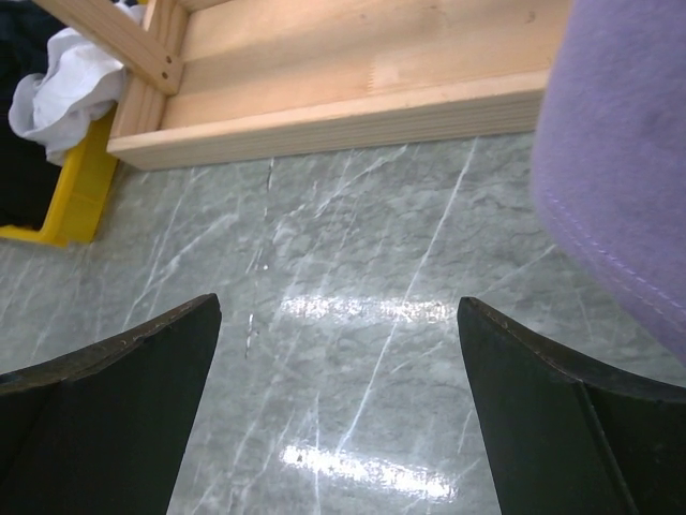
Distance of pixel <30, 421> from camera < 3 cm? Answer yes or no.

no

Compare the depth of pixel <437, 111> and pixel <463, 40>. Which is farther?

pixel <463, 40>

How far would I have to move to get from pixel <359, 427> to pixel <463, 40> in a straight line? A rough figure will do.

33 cm

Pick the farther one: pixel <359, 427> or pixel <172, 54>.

pixel <172, 54>

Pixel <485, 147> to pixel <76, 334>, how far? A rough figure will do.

49 cm

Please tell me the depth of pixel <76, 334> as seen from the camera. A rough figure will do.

49 cm

